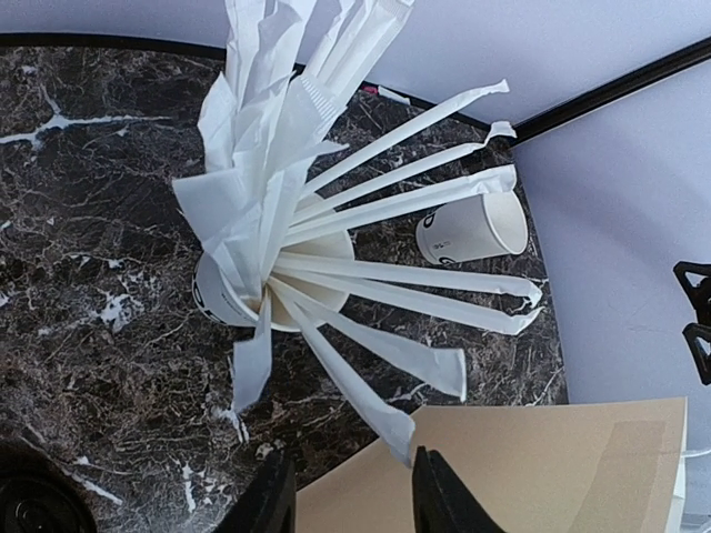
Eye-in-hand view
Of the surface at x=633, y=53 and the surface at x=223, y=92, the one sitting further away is the surface at x=633, y=53.
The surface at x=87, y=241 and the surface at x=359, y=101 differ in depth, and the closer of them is the surface at x=87, y=241.
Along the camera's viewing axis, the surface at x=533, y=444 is 23.8cm out.
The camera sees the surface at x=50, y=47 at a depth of 22.9cm.
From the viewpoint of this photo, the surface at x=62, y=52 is 23.7cm away.
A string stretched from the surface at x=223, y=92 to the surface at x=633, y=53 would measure 73.7cm.
